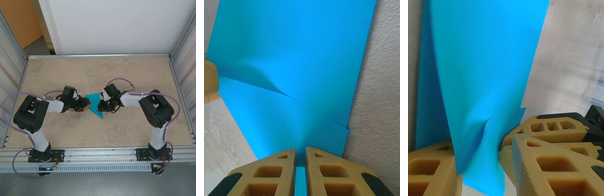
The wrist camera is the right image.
How much more forward travel do the fingers need to be level with the folded teal-blue paper at <487, 50> (millimetres)? 26 mm
Before grasping the folded teal-blue paper at <487, 50>, what lateral and vertical alignment move is needed (millimetres)? Right 0 mm, then up 36 mm
